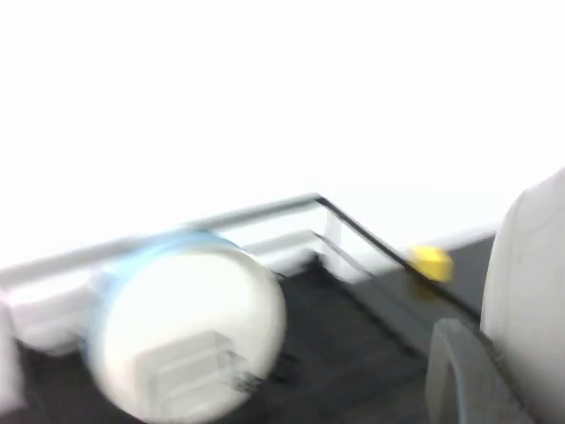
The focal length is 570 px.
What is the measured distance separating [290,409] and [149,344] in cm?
17.1

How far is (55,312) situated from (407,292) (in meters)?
0.466

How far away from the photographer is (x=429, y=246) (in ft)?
3.023

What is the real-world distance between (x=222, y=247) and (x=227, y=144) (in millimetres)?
160

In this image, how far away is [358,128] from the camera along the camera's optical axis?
2.491ft

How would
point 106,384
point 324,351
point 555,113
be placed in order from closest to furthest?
point 106,384
point 324,351
point 555,113

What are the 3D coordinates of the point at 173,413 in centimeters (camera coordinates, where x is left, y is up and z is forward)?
(11.0, -20.3, 58.0)

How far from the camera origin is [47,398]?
24.16 inches

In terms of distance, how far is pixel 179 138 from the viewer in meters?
0.639

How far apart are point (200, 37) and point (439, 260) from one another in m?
0.459

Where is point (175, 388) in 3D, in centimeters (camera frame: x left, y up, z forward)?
(10.7, -17.8, 57.7)

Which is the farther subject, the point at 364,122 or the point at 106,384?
the point at 364,122

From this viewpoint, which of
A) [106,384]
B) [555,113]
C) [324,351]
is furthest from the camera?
[555,113]

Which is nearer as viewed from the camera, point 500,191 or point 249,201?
point 249,201

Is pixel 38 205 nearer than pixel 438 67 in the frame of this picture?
Yes

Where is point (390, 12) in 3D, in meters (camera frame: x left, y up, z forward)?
(-0.130, 0.240, 0.704)

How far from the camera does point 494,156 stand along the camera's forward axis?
35.71 inches

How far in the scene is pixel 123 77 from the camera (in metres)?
0.579

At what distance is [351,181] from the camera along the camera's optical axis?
31.21 inches

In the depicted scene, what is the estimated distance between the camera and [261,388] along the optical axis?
0.644 m

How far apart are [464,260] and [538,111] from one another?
25.8 centimetres

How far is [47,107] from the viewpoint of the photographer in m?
0.555

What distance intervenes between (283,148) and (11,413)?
1.418 ft
